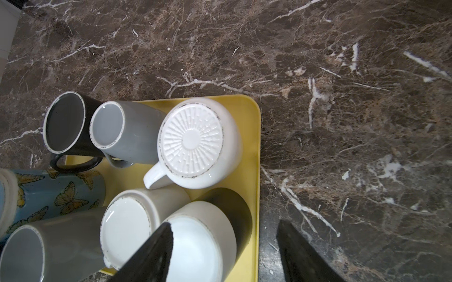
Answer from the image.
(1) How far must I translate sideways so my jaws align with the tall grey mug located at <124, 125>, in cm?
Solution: left by 10.6 cm
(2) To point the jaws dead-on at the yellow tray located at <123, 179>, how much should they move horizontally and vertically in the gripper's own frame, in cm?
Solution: left by 18.3 cm, down by 10.1 cm
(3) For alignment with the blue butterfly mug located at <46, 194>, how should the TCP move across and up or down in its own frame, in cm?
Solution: left by 24.2 cm, down by 7.1 cm
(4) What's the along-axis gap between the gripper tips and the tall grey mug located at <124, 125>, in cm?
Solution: ~9.7 cm
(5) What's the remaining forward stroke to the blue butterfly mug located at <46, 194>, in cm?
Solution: ~10.1 cm
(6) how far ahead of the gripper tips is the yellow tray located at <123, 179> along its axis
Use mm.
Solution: ~164 mm
